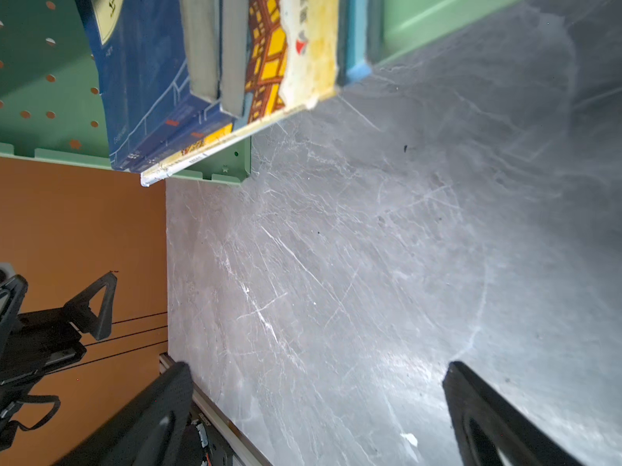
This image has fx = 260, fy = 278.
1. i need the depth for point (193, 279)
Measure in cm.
roughly 53.7 cm
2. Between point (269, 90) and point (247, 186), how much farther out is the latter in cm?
roughly 28.2 cm
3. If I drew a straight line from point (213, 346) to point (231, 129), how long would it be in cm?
roughly 44.2 cm
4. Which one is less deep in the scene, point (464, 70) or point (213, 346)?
point (464, 70)
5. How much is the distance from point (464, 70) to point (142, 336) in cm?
roughly 81.9 cm
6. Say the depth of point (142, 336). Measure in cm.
roughly 68.6 cm
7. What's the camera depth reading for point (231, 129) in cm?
roughly 11.1 cm
